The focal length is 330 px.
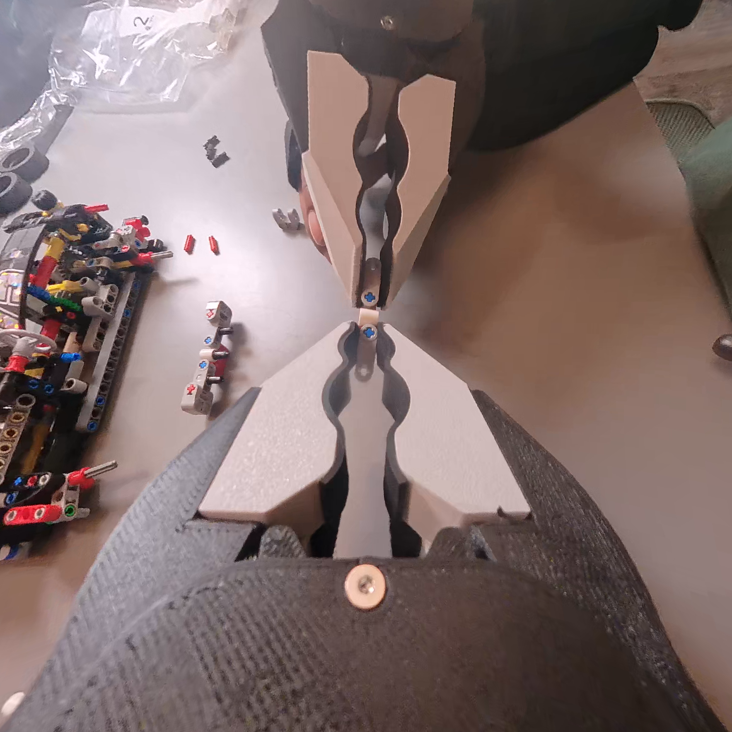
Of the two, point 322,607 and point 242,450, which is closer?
point 322,607

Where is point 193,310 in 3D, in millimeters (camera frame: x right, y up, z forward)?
(-122, 40, 236)

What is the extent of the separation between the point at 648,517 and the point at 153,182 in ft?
1.400

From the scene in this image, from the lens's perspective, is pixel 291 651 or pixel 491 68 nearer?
pixel 291 651

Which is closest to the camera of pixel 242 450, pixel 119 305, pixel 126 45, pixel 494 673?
pixel 494 673

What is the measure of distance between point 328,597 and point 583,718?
3.3 centimetres

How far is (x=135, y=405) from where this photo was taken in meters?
0.212

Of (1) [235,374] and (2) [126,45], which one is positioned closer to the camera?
(1) [235,374]

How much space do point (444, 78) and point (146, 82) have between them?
1.340ft

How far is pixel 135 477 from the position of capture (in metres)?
0.193

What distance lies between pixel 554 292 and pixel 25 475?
30.3 cm

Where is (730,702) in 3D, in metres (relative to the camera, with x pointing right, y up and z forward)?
(0.128, -0.117, 0.119)

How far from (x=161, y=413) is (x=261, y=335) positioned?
76 millimetres

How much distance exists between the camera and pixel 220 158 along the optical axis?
297 mm

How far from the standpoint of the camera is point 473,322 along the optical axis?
0.195 metres

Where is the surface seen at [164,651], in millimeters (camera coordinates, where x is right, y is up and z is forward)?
(-26, -37, 45)

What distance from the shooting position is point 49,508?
0.166 m

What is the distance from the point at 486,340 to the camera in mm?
189

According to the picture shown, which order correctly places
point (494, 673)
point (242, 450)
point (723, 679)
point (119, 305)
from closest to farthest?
point (494, 673), point (242, 450), point (723, 679), point (119, 305)

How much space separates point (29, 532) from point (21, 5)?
1.924 ft

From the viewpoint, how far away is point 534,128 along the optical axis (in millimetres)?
237

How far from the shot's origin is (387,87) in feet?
0.511

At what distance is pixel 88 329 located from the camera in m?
0.234
